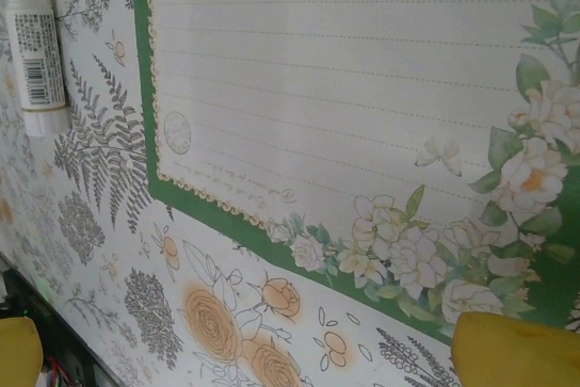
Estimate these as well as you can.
(1) If both were the same real size, which would look smaller in the photo: the glue stick at 34,45 or the letter at 345,82?
A. the glue stick
B. the letter
Solution: A.
(2) Compared with the letter at 345,82, does the glue stick at 34,45 need the focus ring turned more toward minimum focus?
A. no
B. yes
Solution: A.
(3) Where should a robot be, right or left of the glue stick at 34,45, to pull it away from the side edge of the picture it's nearest?
A. left
B. right
Solution: B.
(4) Viewed from the camera, which direction does the glue stick at 34,45 move if it trades places with the letter at 345,82: right or left?
A. left
B. right
Solution: B.
